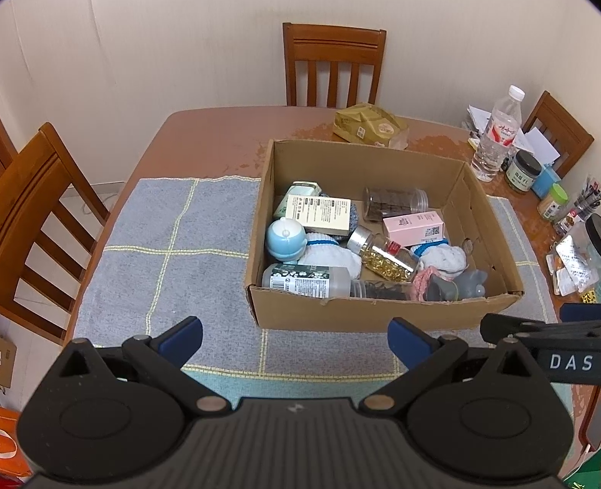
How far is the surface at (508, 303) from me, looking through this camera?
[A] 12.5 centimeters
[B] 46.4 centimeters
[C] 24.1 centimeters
[C] 24.1 centimeters
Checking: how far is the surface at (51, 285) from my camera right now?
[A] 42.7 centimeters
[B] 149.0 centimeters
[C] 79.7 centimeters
[A] 42.7 centimeters
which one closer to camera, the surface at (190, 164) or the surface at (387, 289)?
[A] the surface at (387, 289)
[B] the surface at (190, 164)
[A] the surface at (387, 289)
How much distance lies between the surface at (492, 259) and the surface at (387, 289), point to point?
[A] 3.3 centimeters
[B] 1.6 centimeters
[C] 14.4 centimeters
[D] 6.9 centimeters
[C] 14.4 centimeters
